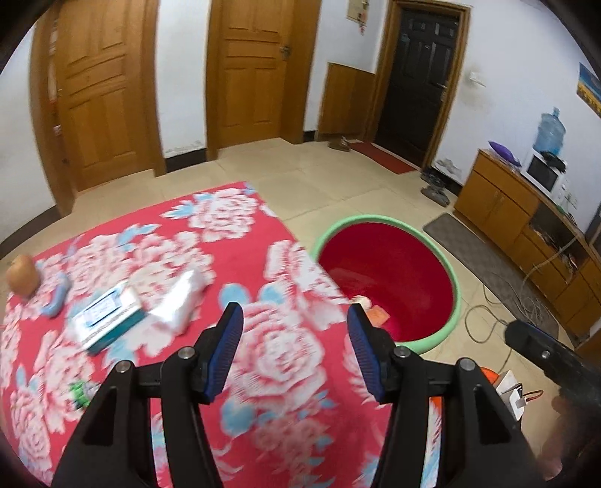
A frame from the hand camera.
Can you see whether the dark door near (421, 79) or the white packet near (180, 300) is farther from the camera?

The dark door

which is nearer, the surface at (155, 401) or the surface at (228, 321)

The surface at (228, 321)

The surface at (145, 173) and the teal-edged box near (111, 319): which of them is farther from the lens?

The surface at (145, 173)

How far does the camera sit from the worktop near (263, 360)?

20 centimetres

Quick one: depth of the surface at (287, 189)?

148 centimetres

